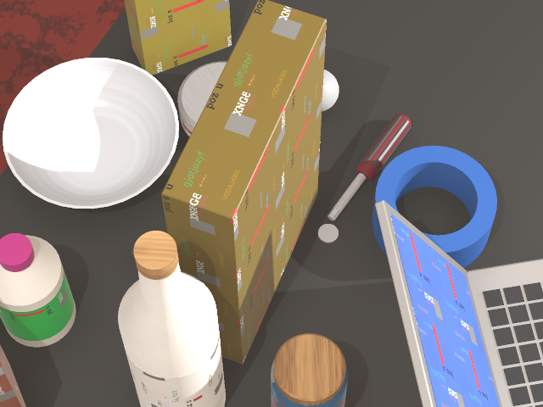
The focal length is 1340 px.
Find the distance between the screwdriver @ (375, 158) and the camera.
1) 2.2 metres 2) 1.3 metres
2
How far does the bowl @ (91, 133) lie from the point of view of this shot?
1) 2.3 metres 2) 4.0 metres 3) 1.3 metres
3
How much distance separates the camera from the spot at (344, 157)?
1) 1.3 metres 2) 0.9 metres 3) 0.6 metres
1
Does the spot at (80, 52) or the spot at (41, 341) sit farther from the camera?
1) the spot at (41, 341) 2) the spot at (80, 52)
2
